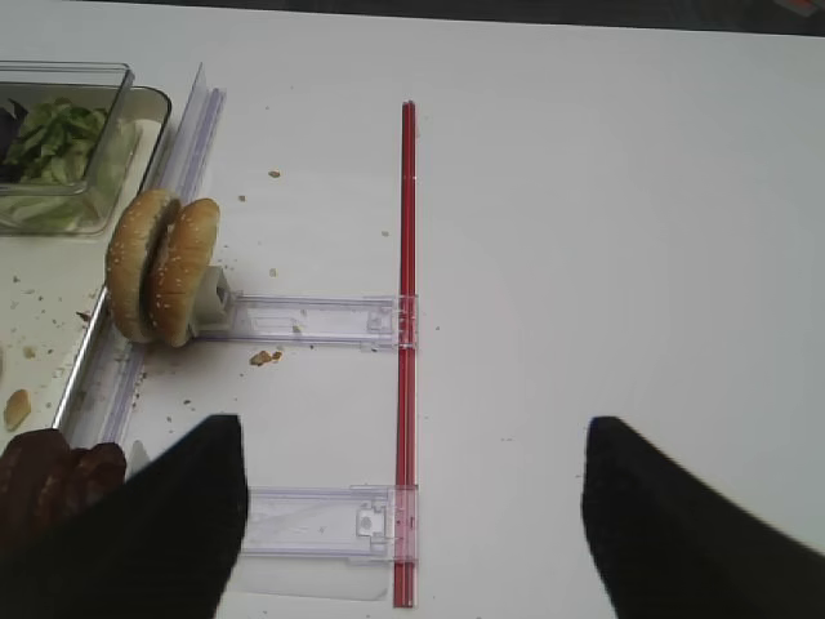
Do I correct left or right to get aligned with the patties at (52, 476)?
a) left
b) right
a

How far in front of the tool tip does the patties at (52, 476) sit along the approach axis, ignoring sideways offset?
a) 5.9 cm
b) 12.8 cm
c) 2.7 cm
b

